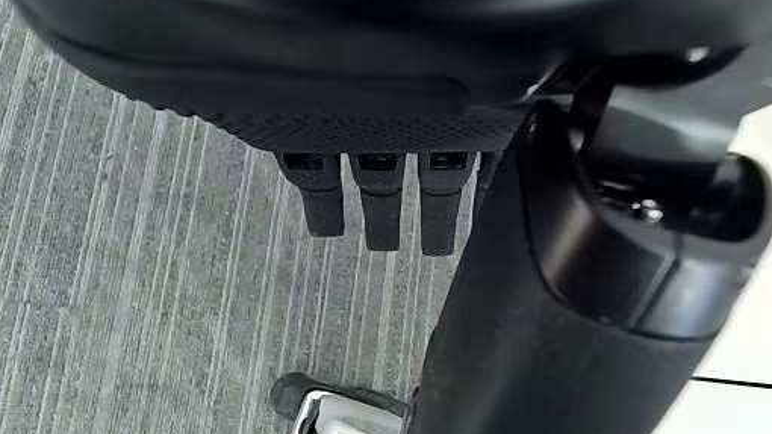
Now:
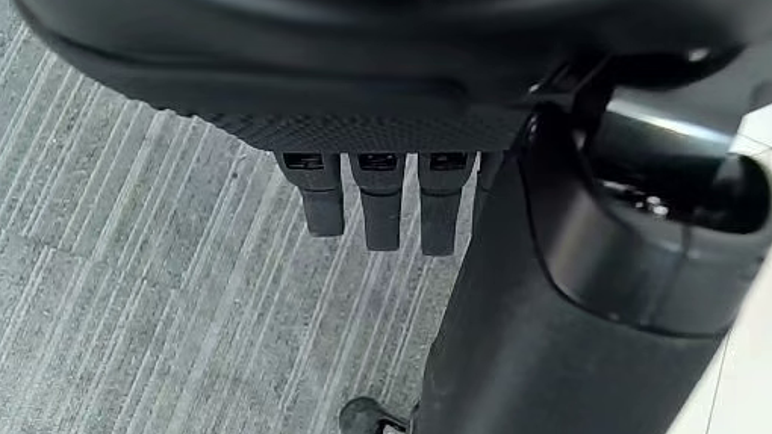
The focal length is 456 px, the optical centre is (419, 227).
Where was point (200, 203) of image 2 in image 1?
[71, 212]
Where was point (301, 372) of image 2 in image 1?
[221, 363]
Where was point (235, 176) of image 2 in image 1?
[104, 177]
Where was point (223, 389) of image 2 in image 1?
[140, 398]
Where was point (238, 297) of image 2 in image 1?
[135, 301]
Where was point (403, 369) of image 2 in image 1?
[326, 337]
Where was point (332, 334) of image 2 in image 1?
[245, 319]
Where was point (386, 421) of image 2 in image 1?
[312, 388]
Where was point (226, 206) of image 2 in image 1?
[101, 210]
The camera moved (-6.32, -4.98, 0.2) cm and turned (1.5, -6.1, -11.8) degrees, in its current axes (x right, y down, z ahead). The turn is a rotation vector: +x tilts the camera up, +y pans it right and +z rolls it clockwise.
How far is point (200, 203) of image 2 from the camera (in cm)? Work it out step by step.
In image 1: (71, 212)
Lens distortion: small
With the camera's turn undone = (71, 212) rotated by (-1.5, 6.1, 11.8) degrees = (151, 163)
Parallax in x = 151 - 200 = -49 px
Pixels from centre = 151 - 419 = -268 px
Depth = (focal length · move right - pixels from centre · move ahead) / parallax = (456 · (-6.32) - (-268) · 0.2) / (-49) = (-2881.92 - (-53.6)) / (-49) = -2828.32 / (-49) = 57.7 cm
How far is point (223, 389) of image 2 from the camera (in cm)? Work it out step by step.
In image 1: (140, 398)
Lens distortion: small
With the camera's turn undone = (140, 398) rotated by (-1.5, 6.1, 11.8) degrees = (173, 348)
Parallax in x = 173 - 223 = -50 px
Pixels from centre = 173 - 419 = -246 px
Depth = (focal length · move right - pixels from centre · move ahead) / parallax = (456 · (-6.32) - (-246) · 0.2) / (-50) = (-2881.92 - (-49.2)) / (-50) = -2832.72 / (-50) = 56.7 cm
